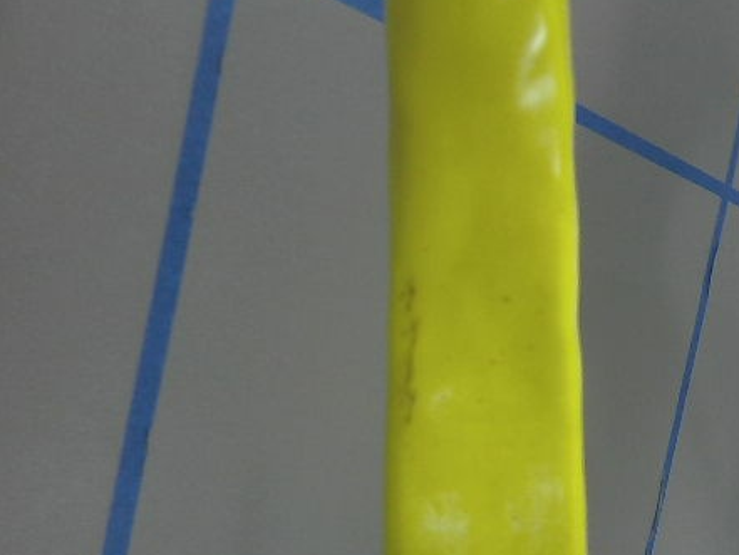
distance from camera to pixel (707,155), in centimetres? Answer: I'd estimate 52.3cm.
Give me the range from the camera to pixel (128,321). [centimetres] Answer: Approximately 29.3cm.
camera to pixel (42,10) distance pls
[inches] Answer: That's 10.4in.
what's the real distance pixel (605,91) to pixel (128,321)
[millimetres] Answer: Best guess: 298mm.
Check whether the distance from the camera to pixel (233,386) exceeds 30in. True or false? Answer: False
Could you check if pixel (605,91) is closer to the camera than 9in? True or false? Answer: False
